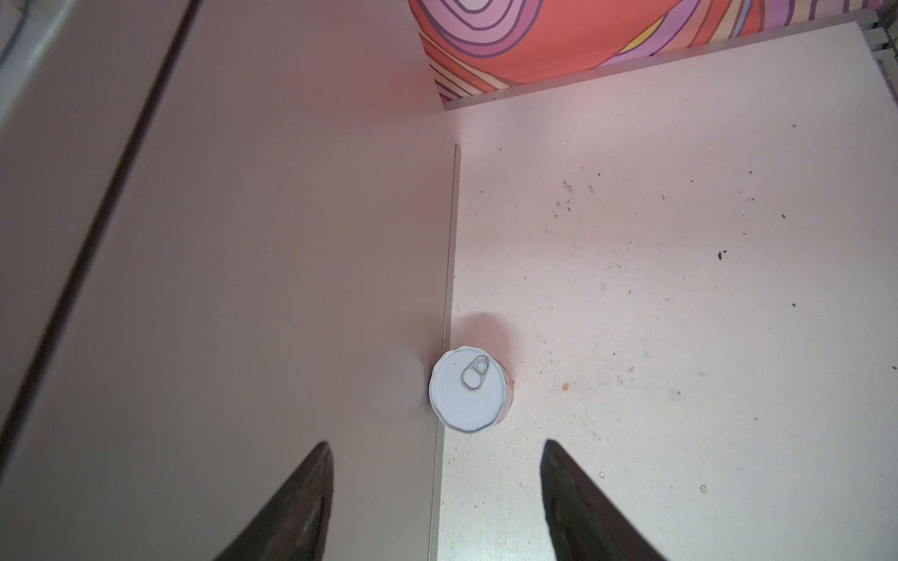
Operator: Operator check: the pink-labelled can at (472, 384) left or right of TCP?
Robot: right
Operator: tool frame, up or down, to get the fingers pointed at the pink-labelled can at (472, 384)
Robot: down
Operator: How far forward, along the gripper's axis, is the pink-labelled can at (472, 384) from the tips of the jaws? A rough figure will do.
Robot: 6 inches
